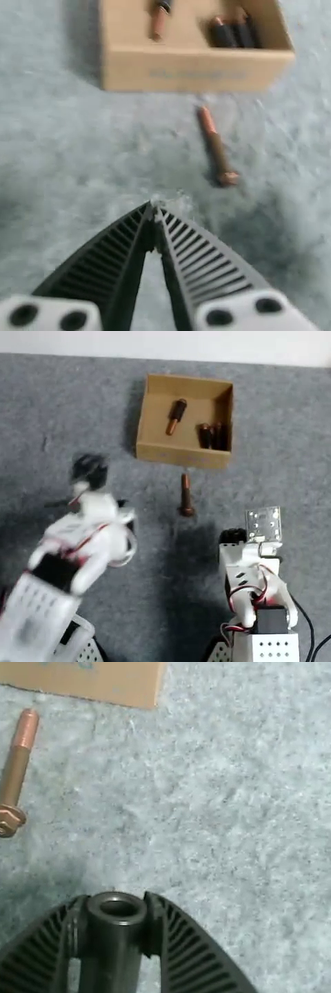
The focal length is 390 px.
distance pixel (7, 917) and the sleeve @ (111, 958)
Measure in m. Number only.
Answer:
0.072
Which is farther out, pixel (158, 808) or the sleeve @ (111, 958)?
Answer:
pixel (158, 808)
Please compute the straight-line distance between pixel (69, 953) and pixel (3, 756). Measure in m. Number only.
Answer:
0.134
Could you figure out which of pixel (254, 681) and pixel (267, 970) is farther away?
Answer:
pixel (254, 681)
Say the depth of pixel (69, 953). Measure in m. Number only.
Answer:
0.102
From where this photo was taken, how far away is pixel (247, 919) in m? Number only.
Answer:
0.173
